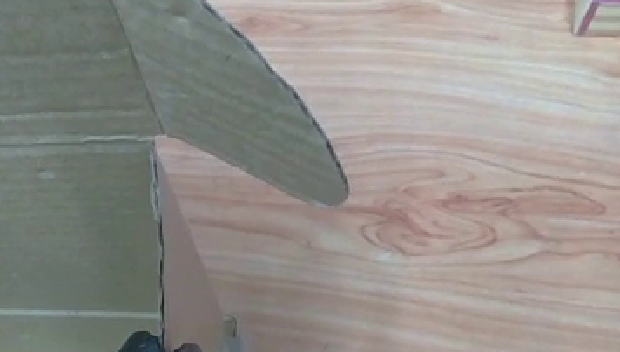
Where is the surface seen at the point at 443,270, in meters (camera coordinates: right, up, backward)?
(0.045, -0.034, -0.269)

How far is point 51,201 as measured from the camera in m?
0.153

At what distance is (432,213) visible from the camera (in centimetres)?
27.8

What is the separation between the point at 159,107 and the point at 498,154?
0.185 meters

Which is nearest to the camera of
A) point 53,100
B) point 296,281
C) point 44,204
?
point 53,100

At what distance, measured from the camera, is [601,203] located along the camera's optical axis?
277 millimetres

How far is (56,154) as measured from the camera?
0.450ft

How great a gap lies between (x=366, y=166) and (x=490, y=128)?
47 millimetres

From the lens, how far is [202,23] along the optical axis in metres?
0.109

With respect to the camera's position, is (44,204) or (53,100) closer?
(53,100)

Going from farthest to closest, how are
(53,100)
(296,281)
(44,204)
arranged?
(296,281) → (44,204) → (53,100)

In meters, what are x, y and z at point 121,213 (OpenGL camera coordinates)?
(-0.041, -0.008, -0.156)

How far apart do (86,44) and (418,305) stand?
0.179m

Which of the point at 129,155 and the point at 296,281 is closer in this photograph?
the point at 129,155

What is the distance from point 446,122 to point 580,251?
0.066m

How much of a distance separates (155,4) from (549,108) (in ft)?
0.708

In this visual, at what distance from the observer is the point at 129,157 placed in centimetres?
13.9

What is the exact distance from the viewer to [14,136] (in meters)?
0.133

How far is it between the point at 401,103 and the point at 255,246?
0.078 meters

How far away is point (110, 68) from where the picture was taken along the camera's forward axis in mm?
118

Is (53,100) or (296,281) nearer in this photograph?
(53,100)

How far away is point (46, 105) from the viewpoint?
12.5 centimetres

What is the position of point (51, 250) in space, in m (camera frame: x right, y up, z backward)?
(-0.062, -0.018, -0.172)
